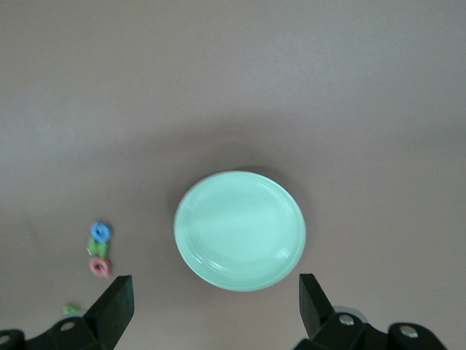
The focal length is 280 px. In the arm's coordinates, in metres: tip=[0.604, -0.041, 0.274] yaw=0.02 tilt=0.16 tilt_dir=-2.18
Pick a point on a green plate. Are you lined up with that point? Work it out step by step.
Green plate: pixel (241, 229)
Going straight down, the gripper lands at: (242, 173)
Error right in the image ≈ -0.003 m
Error up in the image ≈ -0.096 m
Image right, in the arm's axes = (cos(yaw), sin(yaw)) = (cos(0.02), sin(0.02)) = (1.000, 0.020)
Image up, in the arm's axes = (-sin(yaw), cos(yaw)) = (-0.020, 1.000)
Move = error right × image right + error up × image up = -0.003 × (1.000, 0.020) + (-0.096) × (-0.020, 1.000) = (-0.001, -0.096) m
Goal = tip + move = (0.604, -0.041) + (-0.001, -0.096) = (0.603, -0.137) m
Distance to move = √((-0.001)² + (-0.096)²) = 0.096 m
Lined up (within 0.02 m)? 0.096 ≥ 0.02, so no
